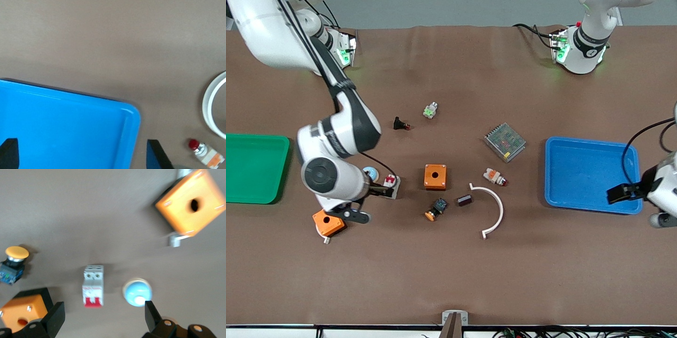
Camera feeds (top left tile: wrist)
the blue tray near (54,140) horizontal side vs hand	left
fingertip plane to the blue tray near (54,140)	30.0 cm
